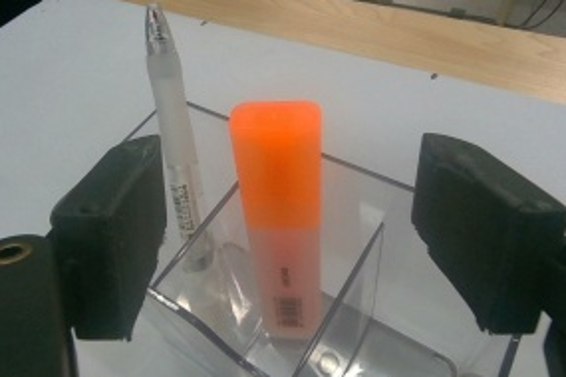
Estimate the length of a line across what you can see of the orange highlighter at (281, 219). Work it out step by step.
Actual size ≈ 2.3 cm
Opposite edges: (245, 219), (320, 219)
Size in pixels = 320 - 245 = 75 px
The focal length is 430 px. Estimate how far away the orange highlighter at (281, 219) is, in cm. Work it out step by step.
Depth = focal length × actual size / size in pixels = 430 × 2.3 / 75 = 13.2 cm
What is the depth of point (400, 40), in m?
0.356
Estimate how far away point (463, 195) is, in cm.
8.3
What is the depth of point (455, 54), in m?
0.335
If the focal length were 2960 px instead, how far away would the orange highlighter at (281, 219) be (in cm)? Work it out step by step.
Depth = focal length × actual size / size in pixels = 2960 × 2.3 / 75 = 90.8 cm
